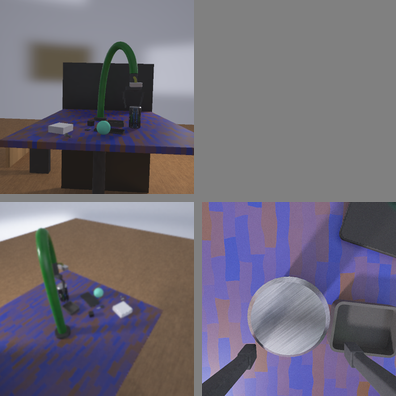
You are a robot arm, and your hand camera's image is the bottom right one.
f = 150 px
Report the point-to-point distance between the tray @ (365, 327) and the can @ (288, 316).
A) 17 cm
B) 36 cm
A)
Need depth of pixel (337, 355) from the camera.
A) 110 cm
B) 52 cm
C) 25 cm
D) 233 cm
C)
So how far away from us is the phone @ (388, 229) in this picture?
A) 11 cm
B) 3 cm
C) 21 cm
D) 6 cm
C)
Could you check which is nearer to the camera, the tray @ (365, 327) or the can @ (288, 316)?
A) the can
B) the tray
A)
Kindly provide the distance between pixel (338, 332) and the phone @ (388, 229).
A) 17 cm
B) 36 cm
A)
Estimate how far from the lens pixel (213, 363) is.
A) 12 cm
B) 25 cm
B)
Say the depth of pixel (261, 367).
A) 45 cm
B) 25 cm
B)
